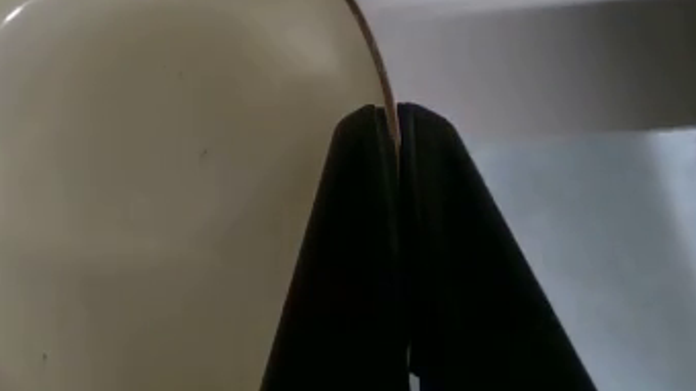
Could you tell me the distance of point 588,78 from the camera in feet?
1.465

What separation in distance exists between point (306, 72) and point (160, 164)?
44 mm

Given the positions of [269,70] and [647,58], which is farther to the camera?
[647,58]

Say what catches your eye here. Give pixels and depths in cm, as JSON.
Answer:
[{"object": "smaller bowl", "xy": [80, 187], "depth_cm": 17.3}]

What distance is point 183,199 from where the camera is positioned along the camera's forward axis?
16.8 centimetres

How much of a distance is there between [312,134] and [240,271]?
0.124ft

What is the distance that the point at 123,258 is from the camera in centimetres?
17.1

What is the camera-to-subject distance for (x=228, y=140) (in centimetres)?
16.4

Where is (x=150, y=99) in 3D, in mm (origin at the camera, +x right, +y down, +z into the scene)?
(-50, -25, 168)

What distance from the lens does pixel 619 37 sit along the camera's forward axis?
17.46 inches

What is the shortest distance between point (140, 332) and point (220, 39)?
0.249 ft

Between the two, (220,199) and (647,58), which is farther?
(647,58)

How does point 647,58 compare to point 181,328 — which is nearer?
point 181,328

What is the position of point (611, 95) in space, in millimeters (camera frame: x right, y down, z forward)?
(176, -68, 443)

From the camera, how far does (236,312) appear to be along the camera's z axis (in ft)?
0.538

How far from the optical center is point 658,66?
1.436 ft

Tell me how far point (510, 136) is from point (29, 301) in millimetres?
350

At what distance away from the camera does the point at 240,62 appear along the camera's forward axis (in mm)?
162
